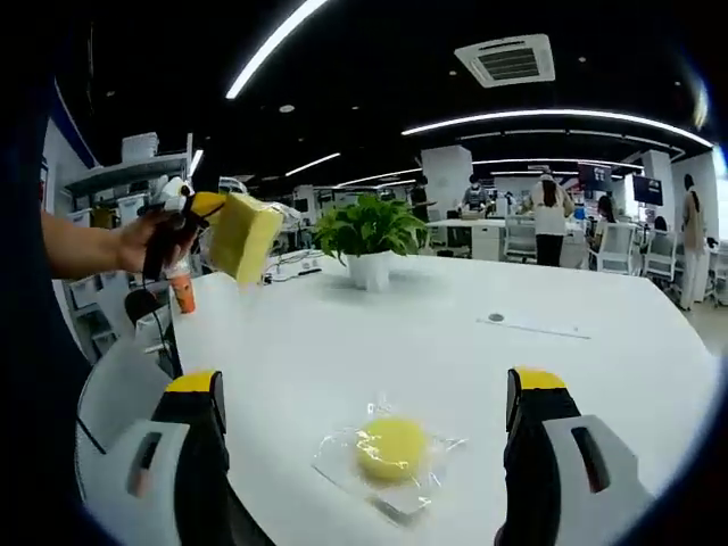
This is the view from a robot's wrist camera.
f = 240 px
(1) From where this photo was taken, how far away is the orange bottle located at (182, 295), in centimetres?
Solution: Somewhere near 70.4 cm.
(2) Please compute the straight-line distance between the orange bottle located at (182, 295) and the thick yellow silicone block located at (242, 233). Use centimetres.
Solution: Around 75.1 cm.
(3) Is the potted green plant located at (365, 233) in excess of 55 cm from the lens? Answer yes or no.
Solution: yes
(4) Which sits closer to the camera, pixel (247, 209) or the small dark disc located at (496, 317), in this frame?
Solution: Pixel (247, 209) is nearer.
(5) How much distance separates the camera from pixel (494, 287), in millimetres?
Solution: Pixel (494, 287) sits about 704 mm away.
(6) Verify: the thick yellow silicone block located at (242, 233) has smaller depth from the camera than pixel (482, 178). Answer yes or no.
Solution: yes
